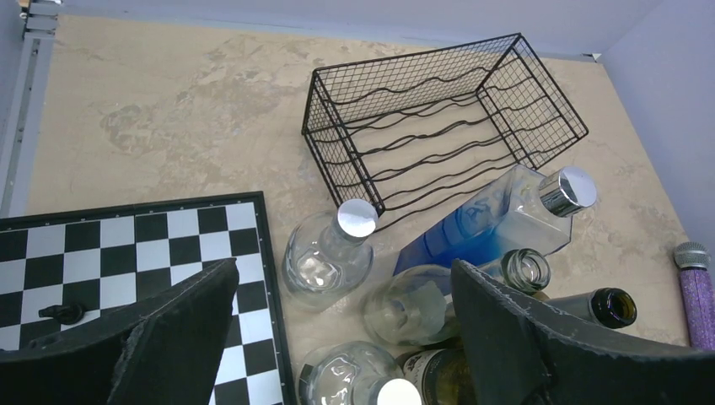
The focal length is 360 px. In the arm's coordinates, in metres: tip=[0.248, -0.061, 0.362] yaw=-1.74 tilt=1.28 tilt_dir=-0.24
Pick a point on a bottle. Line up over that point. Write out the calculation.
Bottle: pixel (329, 252)
Where the gripper would land: (285, 335)
Error right in the image ≈ 0.022 m
Error up in the image ≈ 0.057 m
Image right, in the arm's axes = (cos(yaw), sin(yaw)) = (cos(-1.74), sin(-1.74)) = (-0.168, -0.986)
Image up, in the arm's axes = (-sin(yaw), cos(yaw)) = (0.986, -0.168)
Move = error right · image right + error up · image up = 0.022 · (-0.168, -0.986) + 0.057 · (0.986, -0.168) = (0.053, -0.031) m
Target = tip + move = (0.248, -0.061) + (0.053, -0.031) = (0.301, -0.092) m
Length of the move = √(0.053² + (-0.031)²) = 0.061 m
Lined up before the move (within 0.02 m)? 0.061 ≥ 0.02, so no
